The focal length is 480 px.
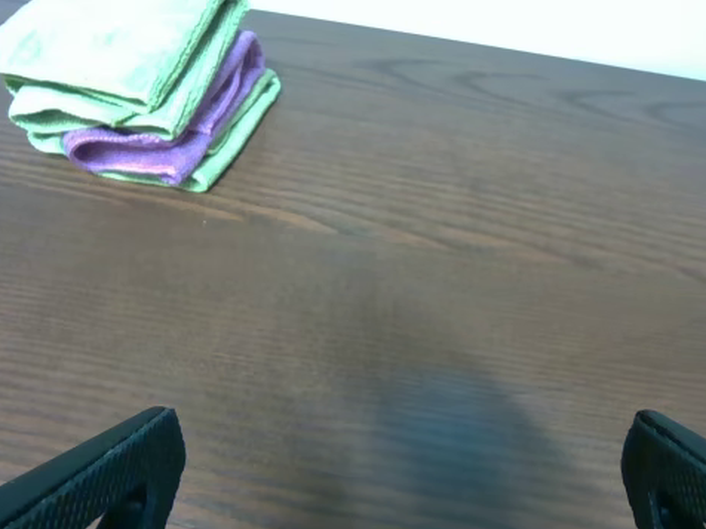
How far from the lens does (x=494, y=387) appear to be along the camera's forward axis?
248 mm

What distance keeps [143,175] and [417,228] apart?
0.19 metres

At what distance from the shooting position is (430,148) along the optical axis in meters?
0.40

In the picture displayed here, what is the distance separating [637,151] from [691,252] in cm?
13.0

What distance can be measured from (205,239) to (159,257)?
0.093ft

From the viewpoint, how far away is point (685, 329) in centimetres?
28.0

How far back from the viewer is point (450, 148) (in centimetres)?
39.7

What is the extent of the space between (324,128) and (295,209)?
0.342 feet

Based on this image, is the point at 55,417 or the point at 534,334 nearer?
the point at 55,417

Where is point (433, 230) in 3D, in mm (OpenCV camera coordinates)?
(56, -23, 327)

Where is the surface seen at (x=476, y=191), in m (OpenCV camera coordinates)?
(0.095, -0.055, 0.360)

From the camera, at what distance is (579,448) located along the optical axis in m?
0.23

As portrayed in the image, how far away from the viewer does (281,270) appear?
29.5cm

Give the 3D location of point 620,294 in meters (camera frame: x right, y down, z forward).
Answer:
(0.174, 0.019, 0.297)

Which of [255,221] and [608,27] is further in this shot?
[608,27]

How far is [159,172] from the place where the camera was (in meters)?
0.32

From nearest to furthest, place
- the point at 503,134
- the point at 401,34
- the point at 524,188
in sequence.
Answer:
the point at 524,188
the point at 503,134
the point at 401,34

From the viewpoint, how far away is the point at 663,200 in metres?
0.37

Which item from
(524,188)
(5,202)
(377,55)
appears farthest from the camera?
(377,55)

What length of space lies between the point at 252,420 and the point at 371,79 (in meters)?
0.35

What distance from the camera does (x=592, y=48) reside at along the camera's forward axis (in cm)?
55.3

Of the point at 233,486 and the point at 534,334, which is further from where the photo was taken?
the point at 534,334

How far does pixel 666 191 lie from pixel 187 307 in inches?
14.84
